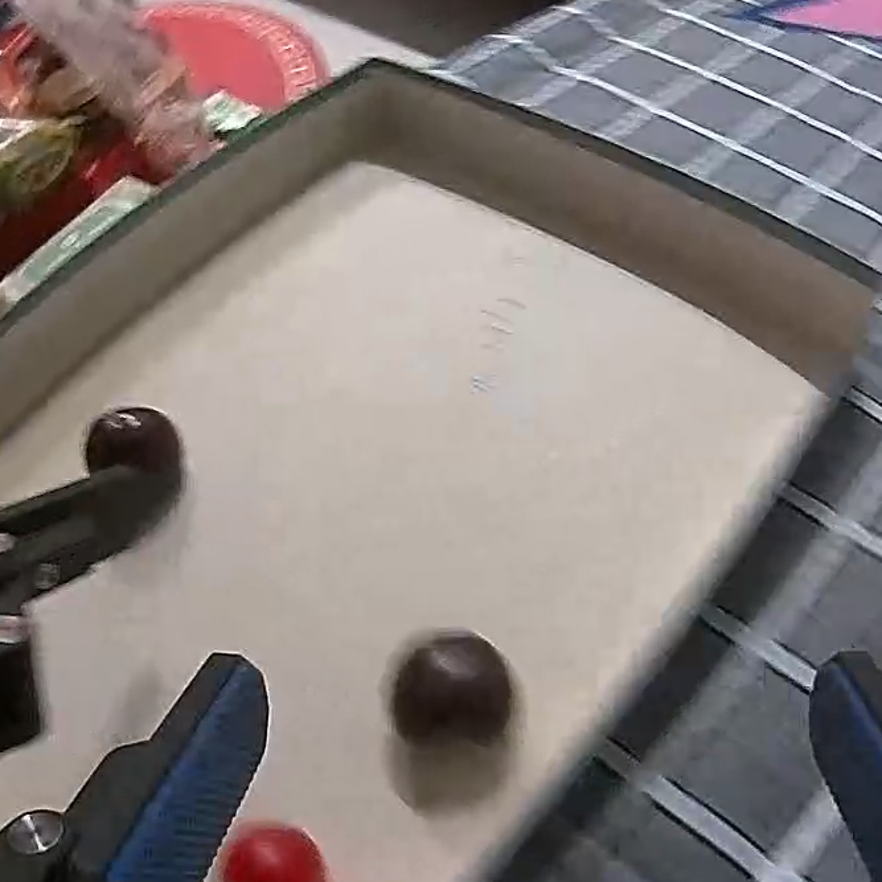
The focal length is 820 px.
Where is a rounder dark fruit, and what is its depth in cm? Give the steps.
Position in the image: (448, 690)
Opposite edges: (390, 686), (513, 686)
Apparent size = 513 - 390 = 123 px
True size ≈ 2.6 cm
Distance from the camera = focal length × true size / apparent size = 820 × 2.6 / 123 = 17.3 cm
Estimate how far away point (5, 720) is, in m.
0.097
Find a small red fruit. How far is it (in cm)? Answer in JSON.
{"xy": [273, 876], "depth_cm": 14.1}
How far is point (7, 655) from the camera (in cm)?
9.5
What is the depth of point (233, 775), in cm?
9.8
